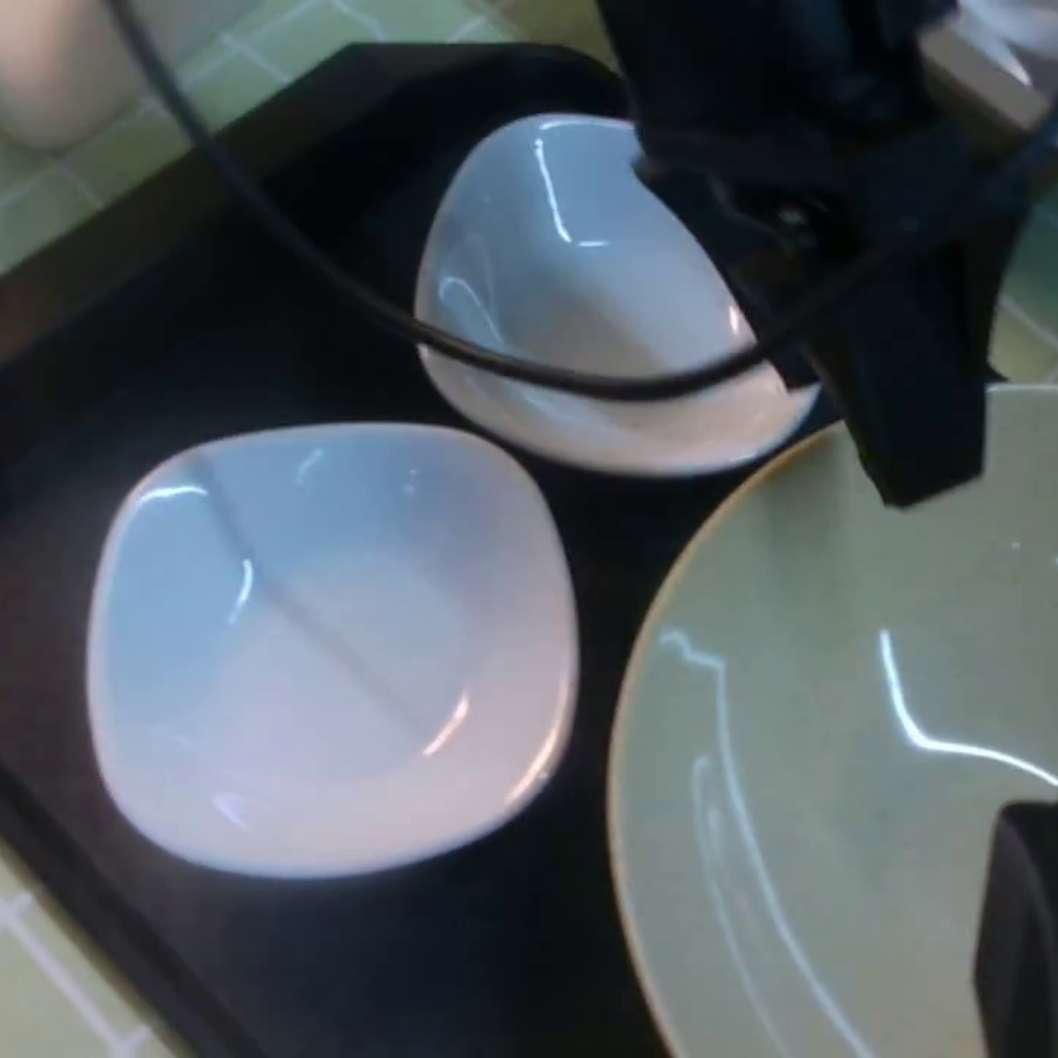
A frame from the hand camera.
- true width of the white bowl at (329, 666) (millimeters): 130
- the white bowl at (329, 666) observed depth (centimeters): 38
